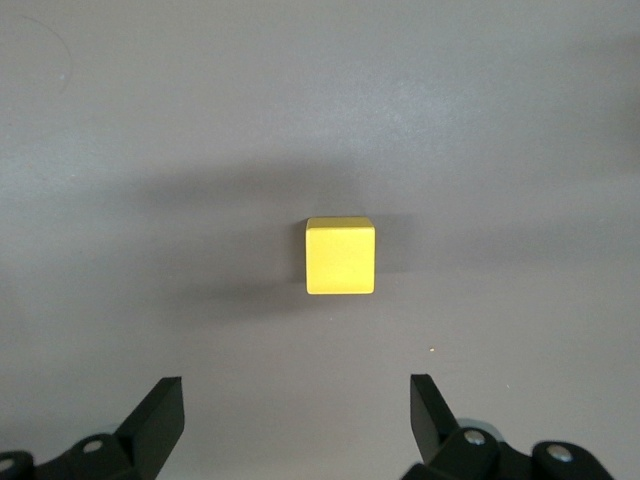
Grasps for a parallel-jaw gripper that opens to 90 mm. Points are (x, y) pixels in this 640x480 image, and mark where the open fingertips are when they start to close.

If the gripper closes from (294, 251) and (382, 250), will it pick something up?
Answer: Yes

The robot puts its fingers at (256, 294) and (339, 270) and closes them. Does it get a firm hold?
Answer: No

